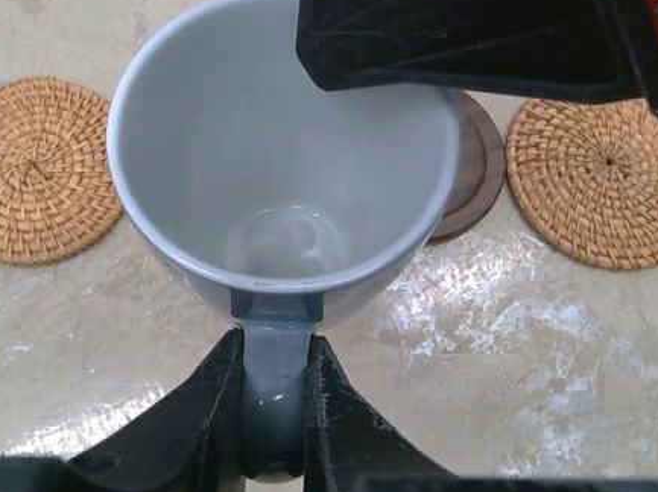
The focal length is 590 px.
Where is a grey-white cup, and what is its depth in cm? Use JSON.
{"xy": [271, 169], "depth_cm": 15.7}
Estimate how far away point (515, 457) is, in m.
0.260
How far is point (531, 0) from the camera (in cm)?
8.8
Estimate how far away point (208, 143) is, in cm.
14.3
